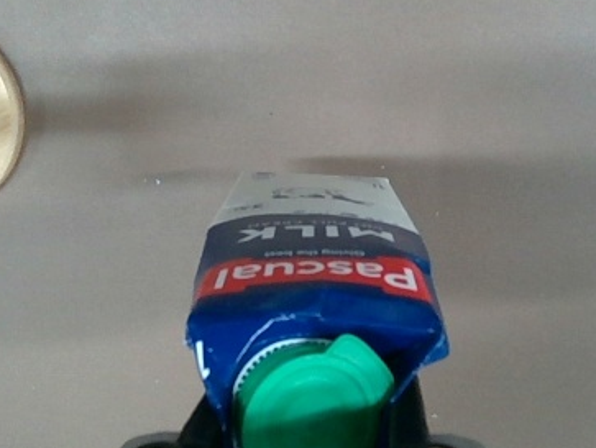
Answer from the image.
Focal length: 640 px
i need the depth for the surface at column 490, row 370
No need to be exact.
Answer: Roughly 41 centimeters.
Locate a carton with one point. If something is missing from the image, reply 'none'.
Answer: column 317, row 284
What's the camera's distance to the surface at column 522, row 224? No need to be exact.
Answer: Roughly 38 centimeters.
